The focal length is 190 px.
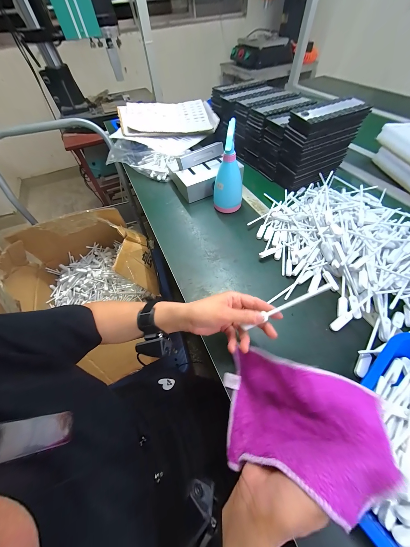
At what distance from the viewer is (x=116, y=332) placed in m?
0.351

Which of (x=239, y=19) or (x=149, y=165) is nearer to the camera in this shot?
(x=149, y=165)

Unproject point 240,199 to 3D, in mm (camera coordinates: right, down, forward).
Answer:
(101, -213, 538)

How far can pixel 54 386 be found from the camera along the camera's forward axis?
0.700 feet

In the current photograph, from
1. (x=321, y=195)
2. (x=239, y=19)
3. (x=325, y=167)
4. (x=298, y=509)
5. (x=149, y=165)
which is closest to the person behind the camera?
(x=298, y=509)

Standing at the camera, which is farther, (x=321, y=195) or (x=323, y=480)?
(x=321, y=195)

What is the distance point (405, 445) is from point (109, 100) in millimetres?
1771

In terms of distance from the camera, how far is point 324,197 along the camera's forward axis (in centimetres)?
49.6

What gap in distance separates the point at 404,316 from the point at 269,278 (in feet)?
0.829

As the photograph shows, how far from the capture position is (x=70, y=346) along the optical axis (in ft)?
0.906

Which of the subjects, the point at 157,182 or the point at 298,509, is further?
the point at 157,182

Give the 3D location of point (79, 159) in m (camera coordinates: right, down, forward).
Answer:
(-0.768, -0.698, 1.144)

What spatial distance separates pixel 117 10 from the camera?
4.404 feet

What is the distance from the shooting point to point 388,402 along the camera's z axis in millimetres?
268

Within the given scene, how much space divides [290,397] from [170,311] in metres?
0.208

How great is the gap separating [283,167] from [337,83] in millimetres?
1329

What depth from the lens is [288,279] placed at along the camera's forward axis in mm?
421

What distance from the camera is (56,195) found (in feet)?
6.038

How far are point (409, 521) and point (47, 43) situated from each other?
179.5cm

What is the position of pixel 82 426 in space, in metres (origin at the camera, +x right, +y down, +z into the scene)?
(-0.142, 0.177, 0.217)

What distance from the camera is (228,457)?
264 millimetres

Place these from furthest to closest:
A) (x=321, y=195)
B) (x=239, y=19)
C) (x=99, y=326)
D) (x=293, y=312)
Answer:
(x=239, y=19)
(x=321, y=195)
(x=293, y=312)
(x=99, y=326)

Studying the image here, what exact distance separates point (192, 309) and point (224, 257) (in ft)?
0.684
